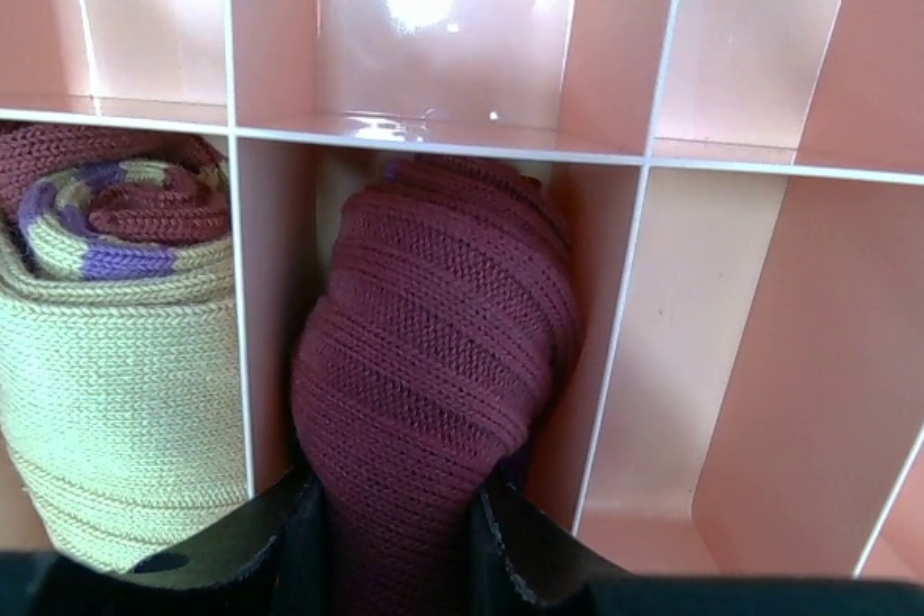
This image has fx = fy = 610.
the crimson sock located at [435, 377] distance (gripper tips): 4.9 centimetres.
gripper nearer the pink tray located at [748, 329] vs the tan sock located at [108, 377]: The tan sock.
